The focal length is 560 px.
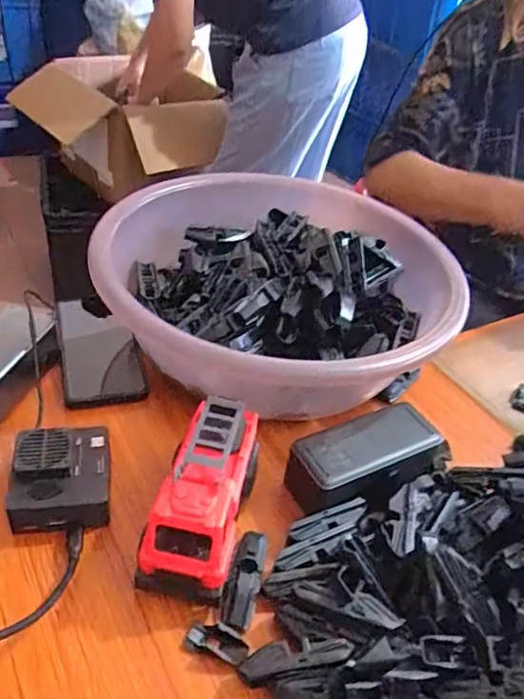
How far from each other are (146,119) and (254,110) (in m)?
0.27

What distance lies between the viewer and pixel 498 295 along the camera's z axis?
0.98 m

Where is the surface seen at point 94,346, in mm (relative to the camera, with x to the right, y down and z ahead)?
(-190, -4, 638)

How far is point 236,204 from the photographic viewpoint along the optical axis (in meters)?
0.68

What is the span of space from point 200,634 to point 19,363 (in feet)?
0.92

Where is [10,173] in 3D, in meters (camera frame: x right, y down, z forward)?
(-1.172, -0.818, 2.610)

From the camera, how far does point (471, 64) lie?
806mm

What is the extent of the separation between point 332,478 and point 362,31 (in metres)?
1.14

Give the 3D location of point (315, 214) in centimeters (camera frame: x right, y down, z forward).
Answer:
(6.5, -16.3, 67.7)

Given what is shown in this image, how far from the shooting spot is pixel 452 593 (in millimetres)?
381

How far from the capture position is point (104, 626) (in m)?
0.37

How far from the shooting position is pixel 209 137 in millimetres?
1451

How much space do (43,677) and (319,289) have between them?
0.36m

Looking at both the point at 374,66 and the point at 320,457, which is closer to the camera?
the point at 320,457

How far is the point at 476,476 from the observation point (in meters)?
0.47

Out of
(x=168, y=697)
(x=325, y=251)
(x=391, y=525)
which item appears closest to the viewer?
(x=168, y=697)

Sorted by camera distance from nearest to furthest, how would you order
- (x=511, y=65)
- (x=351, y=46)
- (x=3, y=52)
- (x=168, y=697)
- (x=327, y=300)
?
1. (x=168, y=697)
2. (x=327, y=300)
3. (x=511, y=65)
4. (x=351, y=46)
5. (x=3, y=52)

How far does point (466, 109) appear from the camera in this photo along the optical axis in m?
0.84

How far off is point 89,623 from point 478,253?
842 mm

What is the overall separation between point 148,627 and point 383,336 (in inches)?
12.96

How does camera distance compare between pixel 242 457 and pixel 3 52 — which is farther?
pixel 3 52

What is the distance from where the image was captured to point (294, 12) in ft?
3.87

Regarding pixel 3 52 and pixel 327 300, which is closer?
pixel 327 300
